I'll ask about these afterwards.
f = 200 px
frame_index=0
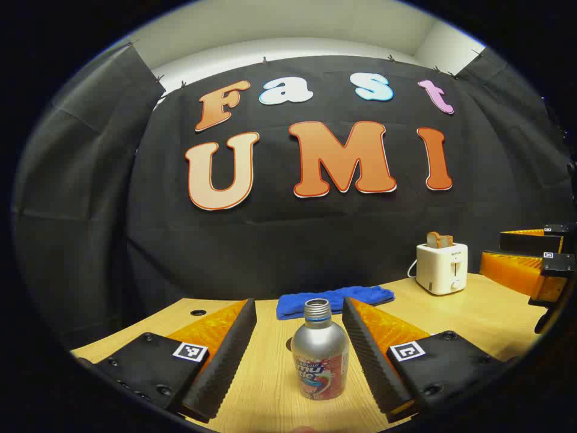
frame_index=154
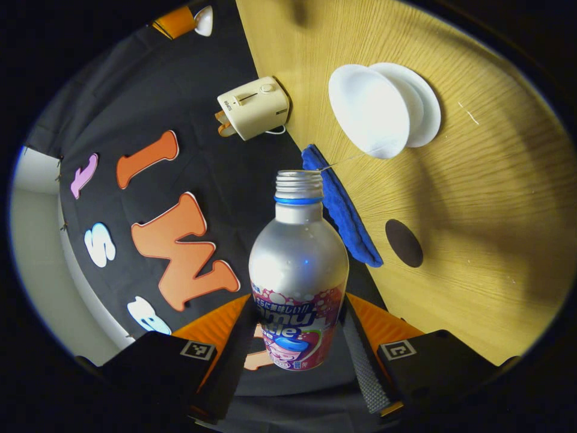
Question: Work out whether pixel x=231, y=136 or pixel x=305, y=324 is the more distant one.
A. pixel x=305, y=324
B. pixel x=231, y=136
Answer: B

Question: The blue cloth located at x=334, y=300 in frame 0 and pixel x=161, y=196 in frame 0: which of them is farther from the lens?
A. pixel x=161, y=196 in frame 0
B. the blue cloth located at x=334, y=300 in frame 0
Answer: A

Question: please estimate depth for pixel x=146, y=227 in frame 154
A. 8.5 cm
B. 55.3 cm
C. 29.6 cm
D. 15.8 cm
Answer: B

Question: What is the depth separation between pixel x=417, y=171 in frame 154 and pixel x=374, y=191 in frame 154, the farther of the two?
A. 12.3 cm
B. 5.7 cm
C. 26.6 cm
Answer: A

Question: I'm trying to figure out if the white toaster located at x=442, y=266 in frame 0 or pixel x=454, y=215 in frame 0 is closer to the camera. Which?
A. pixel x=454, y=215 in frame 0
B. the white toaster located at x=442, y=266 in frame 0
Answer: B

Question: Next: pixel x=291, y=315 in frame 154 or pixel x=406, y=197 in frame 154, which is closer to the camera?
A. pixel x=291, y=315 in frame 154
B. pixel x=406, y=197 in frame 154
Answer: A

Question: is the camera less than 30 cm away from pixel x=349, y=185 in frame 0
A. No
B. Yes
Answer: A

